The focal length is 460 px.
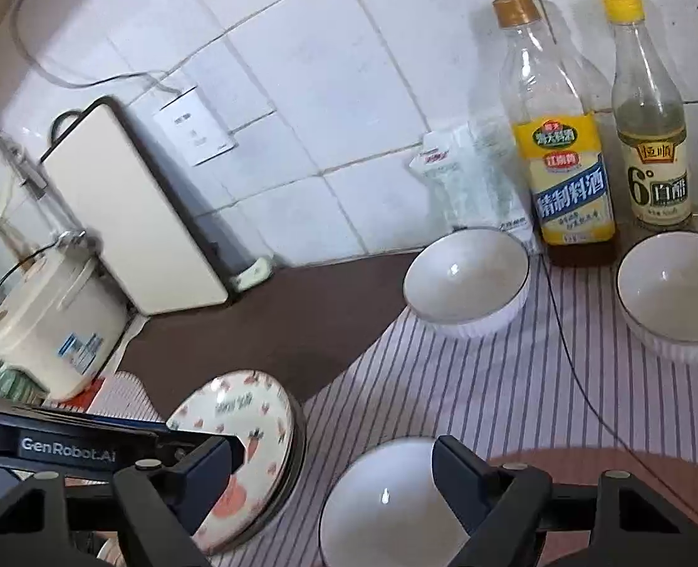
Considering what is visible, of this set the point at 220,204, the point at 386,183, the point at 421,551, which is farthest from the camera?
the point at 220,204

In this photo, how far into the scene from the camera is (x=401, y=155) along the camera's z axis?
19.44 inches

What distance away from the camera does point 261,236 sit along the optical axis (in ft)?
2.167

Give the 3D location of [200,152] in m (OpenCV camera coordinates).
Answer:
(-0.189, -0.174, 0.568)

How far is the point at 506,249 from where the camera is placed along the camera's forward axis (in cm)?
42.0

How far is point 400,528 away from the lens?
0.304 metres

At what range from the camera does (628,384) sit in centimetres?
31.4

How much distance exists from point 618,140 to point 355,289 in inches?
13.69

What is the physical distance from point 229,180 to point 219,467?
53.0 cm

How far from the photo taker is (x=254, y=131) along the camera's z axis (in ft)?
1.725

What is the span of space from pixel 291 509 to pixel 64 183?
24.81 inches

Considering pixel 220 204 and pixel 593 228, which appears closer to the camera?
pixel 593 228

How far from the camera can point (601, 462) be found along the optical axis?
0.282 m

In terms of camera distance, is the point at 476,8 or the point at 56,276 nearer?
the point at 476,8

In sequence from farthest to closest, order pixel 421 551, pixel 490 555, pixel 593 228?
pixel 593 228, pixel 421 551, pixel 490 555

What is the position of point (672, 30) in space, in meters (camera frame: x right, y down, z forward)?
(0.279, -0.232, 0.287)

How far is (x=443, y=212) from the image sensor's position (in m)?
0.533

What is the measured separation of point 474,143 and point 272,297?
34.5 cm

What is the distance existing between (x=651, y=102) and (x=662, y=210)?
9.9cm

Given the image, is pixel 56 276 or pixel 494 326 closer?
pixel 494 326

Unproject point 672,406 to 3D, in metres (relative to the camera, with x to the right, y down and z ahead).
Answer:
(0.246, 0.084, 0.280)

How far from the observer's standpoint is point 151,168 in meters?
0.577

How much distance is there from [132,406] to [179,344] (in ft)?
0.401
